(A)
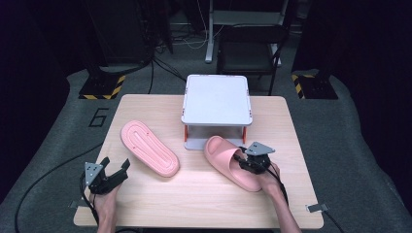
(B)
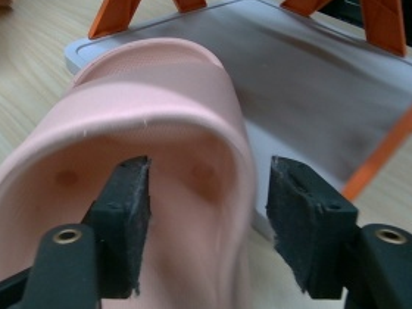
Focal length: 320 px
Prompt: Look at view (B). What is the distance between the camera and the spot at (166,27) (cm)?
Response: approx. 31 cm

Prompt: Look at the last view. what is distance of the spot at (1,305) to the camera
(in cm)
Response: approx. 6 cm

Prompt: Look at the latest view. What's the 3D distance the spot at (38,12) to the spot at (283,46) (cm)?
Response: approx. 25 cm

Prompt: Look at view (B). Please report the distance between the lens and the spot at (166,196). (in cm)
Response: approx. 17 cm

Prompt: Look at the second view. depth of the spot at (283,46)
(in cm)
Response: approx. 31 cm

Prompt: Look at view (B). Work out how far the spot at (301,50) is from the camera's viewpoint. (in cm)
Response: approx. 31 cm

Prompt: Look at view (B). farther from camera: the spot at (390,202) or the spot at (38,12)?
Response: the spot at (38,12)

